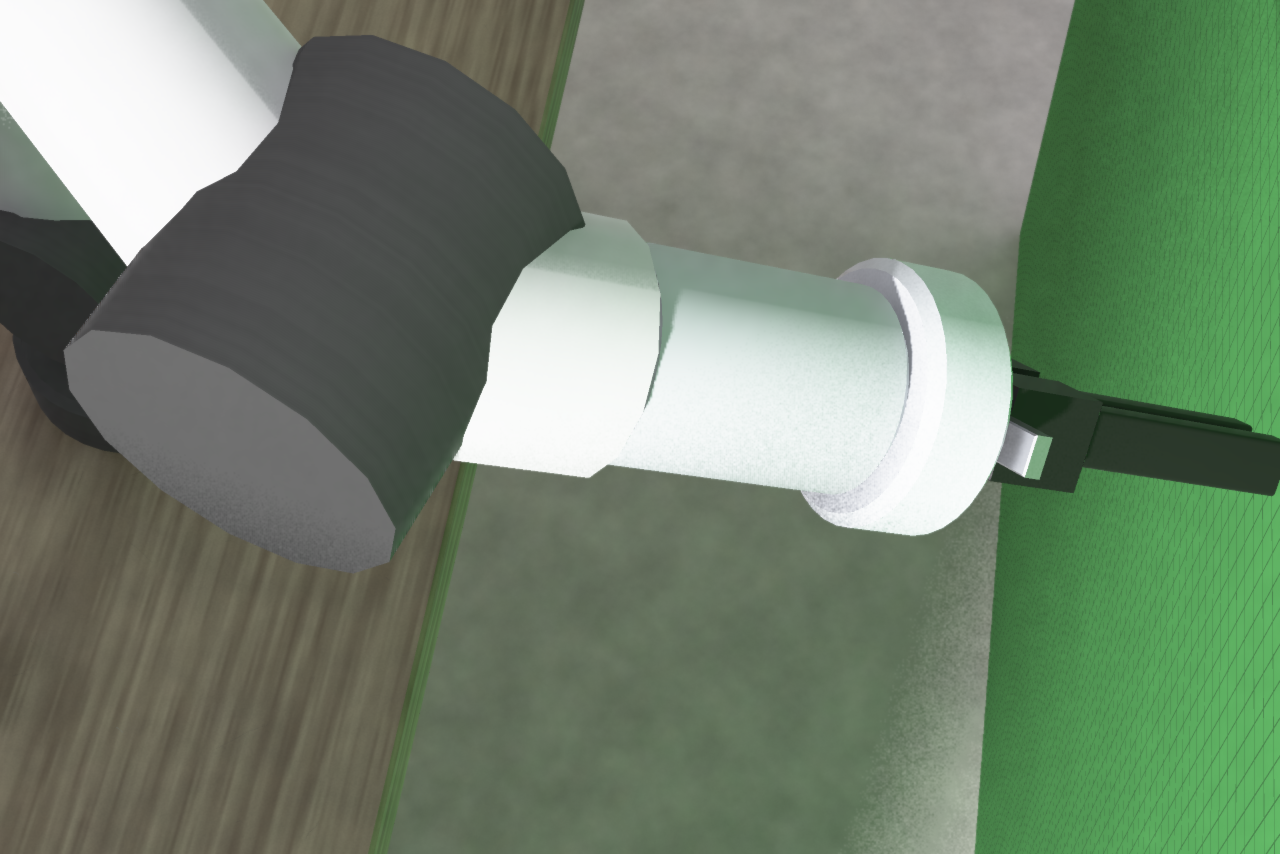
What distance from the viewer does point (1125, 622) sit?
108.4 centimetres

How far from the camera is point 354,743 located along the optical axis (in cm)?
83.3

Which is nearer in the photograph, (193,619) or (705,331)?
(705,331)

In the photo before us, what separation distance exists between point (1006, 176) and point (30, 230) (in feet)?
4.939

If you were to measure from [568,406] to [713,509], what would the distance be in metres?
1.474

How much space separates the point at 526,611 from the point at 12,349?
3.260 ft

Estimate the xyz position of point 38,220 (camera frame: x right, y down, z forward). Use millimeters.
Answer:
(-237, -82, 806)

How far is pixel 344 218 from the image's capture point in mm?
441

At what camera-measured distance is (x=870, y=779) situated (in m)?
1.801

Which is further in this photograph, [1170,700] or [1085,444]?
[1170,700]

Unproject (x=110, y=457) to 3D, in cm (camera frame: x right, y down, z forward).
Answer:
(-23.5, 1.4, 90.8)

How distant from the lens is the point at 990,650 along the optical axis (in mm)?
1854

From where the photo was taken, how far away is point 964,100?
221.5cm

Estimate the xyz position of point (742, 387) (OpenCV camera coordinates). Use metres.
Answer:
(0.025, -0.010, 0.503)

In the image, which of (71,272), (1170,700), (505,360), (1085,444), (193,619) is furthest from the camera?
(1170,700)

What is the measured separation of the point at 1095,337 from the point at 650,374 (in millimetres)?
935

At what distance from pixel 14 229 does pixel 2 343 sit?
0.151 meters

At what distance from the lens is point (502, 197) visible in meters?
0.463

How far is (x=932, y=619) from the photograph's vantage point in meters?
1.883

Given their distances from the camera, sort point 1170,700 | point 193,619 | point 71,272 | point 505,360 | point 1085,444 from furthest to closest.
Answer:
point 1170,700, point 193,619, point 71,272, point 1085,444, point 505,360

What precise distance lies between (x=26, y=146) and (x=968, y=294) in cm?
40.3

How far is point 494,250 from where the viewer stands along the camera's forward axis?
0.460m
